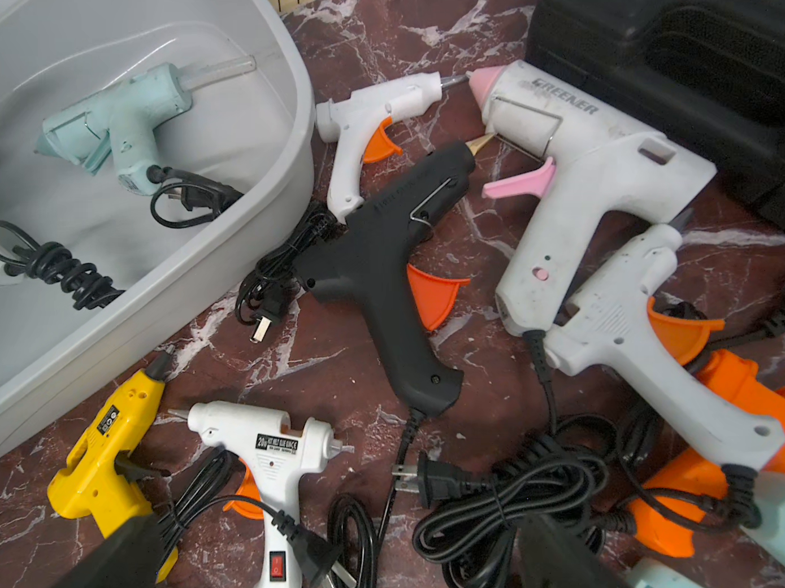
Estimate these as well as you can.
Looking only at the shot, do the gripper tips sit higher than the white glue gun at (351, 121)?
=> No.
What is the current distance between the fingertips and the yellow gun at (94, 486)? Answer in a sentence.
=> The yellow gun at (94, 486) is 26cm away.
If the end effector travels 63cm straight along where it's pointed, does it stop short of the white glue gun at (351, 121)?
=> No.
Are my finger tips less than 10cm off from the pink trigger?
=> No.
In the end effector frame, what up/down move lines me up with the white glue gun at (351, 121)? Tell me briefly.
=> 8cm up in the wrist view.
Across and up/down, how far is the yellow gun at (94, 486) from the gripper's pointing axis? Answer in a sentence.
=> It's 17cm to the left and 14cm down in the gripper's frame.
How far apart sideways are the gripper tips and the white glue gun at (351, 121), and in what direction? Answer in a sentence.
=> It's 1cm to the right.
